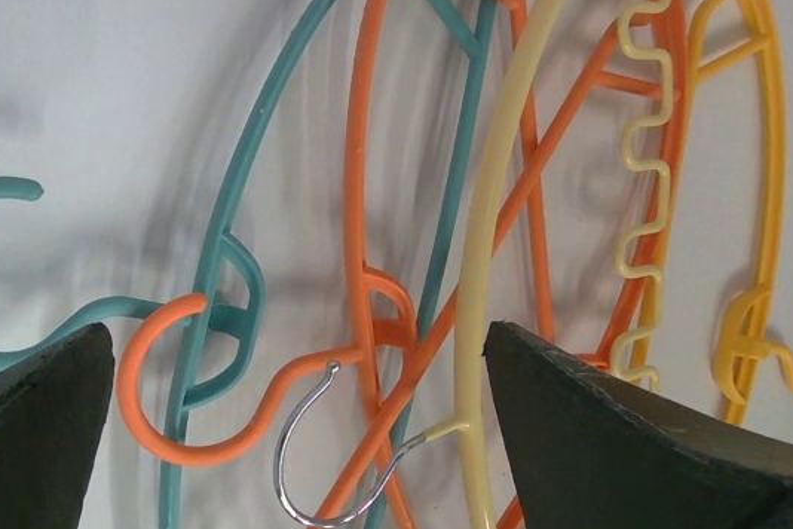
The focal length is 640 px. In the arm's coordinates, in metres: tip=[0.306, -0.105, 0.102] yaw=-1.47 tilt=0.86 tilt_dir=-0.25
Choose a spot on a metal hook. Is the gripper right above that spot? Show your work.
Metal hook: pixel (322, 523)
Where the gripper would land: (219, 293)
Offset right in the image: about 0.034 m
Offset up in the image: about -0.084 m
Image right, in the arm's axes = (cos(yaw), sin(yaw)) = (cos(-1.47), sin(-1.47)) = (0.101, -0.995)
Image up, in the arm's axes = (-sin(yaw), cos(yaw)) = (0.995, 0.101)
Move = offset right * image right + offset up * image up = 0.034 * (0.101, -0.995) + (-0.084) * (0.995, 0.101) = (-0.080, -0.042) m
Goal = tip + move = (0.306, -0.105) + (-0.080, -0.042) = (0.226, -0.147) m
Distance to move = sqrt((-0.080)^2 + (-0.042)^2) = 0.090 m
Lined up (within 0.02 m)? 0.090 >= 0.02, so no
